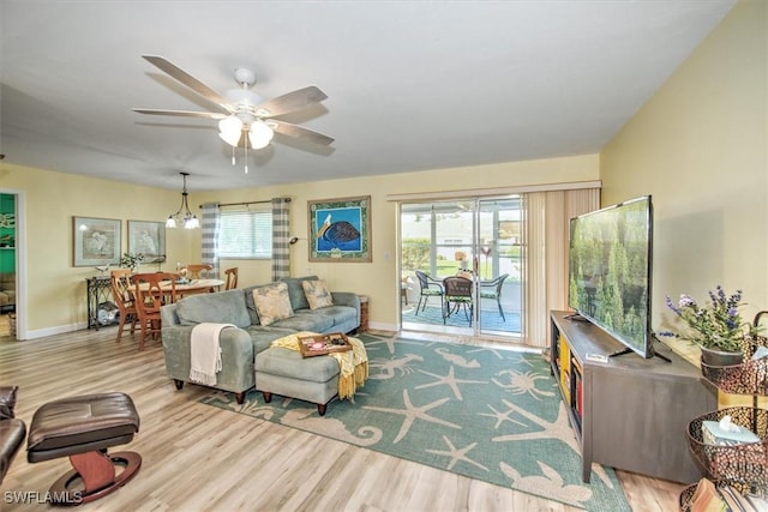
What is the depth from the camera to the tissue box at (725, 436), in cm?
126.1
